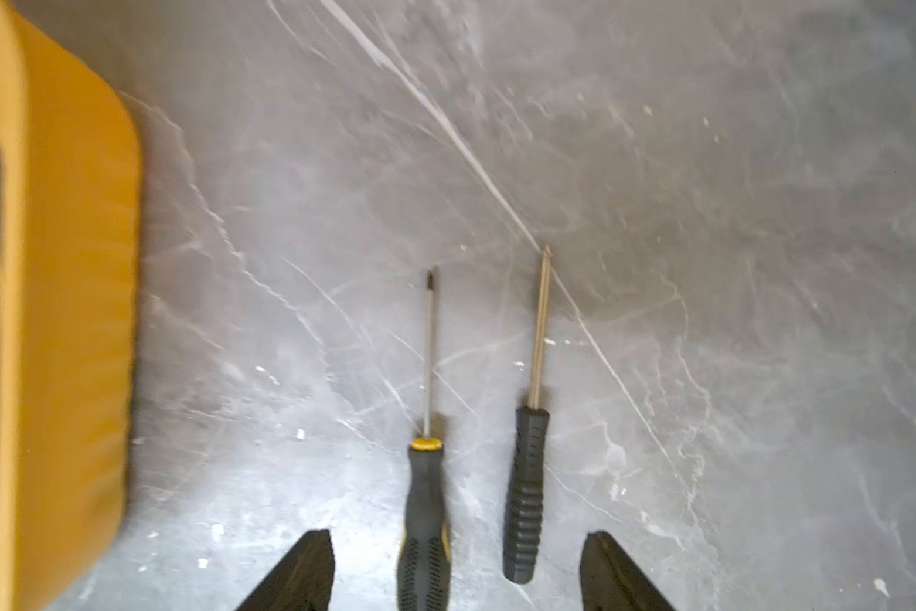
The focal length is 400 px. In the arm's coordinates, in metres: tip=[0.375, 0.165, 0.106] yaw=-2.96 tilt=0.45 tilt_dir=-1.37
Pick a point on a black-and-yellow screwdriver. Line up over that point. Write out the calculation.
Black-and-yellow screwdriver: pixel (424, 552)
Spot straight below the gripper: (445, 434)
Offset right in the image ≈ -0.009 m
Offset up in the image ≈ -0.043 m
Image right, in the arm's axes = (cos(yaw), sin(yaw)) = (cos(-2.96), sin(-2.96)) = (-0.984, -0.181)
Image up, in the arm's axes = (-sin(yaw), cos(yaw)) = (0.181, -0.984)
Move = offset right * image right + offset up * image up = -0.009 * (-0.984, -0.181) + (-0.043) * (0.181, -0.984) = (0.001, 0.044) m
Target = tip + move = (0.375, 0.165) + (0.001, 0.044) = (0.376, 0.209) m
Length of the move = sqrt(0.001^2 + 0.044^2) = 0.044 m
Lined up already (within 0.02 m)? 0.044 >= 0.02, so no
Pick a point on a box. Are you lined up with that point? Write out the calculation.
Box: pixel (77, 279)
Spot straight below the gripper: (445, 434)
Offset right in the image ≈ -0.137 m
Offset up in the image ≈ 0.065 m
Image right, in the arm's axes = (cos(yaw), sin(yaw)) = (cos(-2.96), sin(-2.96)) = (-0.984, -0.181)
Image up, in the arm's axes = (-sin(yaw), cos(yaw)) = (0.181, -0.984)
Move = offset right * image right + offset up * image up = -0.137 * (-0.984, -0.181) + 0.065 * (0.181, -0.984) = (0.147, -0.039) m
Target = tip + move = (0.375, 0.165) + (0.147, -0.039) = (0.522, 0.126) m
Length of the move = sqrt(0.147^2 + (-0.039)^2) = 0.152 m
Lined up (within 0.02 m)? 0.152 >= 0.02, so no
